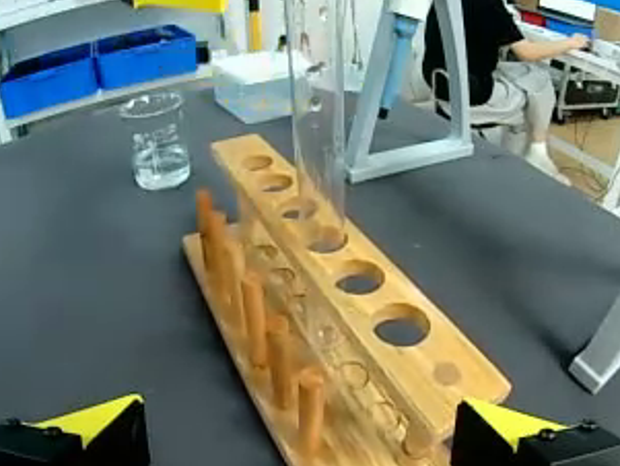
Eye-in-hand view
For the spot at [431, 157] and the spot at [483, 79], which is farther from the camera? Answer in a sentence.
Comparing how far the spot at [431, 157] and the spot at [483, 79] are from the camera, the farther is the spot at [483, 79].
The spot at [314, 44] — depth? Answer in a sentence.
In camera coordinates, the spot at [314, 44] has a depth of 141 millimetres.
does the spot at [219, 419] sit further than 420 millimetres away from the lens
(yes/no)
No
camera to the spot at [388, 242] distance pls
Answer in a sentence.
The camera sees the spot at [388, 242] at a depth of 340 millimetres.
Which is closer: the spot at [307, 21], the spot at [588, 40]? Answer in a sentence.
The spot at [307, 21] and the spot at [588, 40] differ in depth, and the closer of them is the spot at [307, 21].
What's the distance between the spot at [483, 79] and the spot at [431, 157]? Answer in a sentence.
The direct distance between the spot at [483, 79] and the spot at [431, 157] works out to 1419 millimetres.
distance from the spot at [314, 44] to the spot at [219, 419]? Answer in a sentence.
The distance from the spot at [314, 44] to the spot at [219, 419] is 186 millimetres.
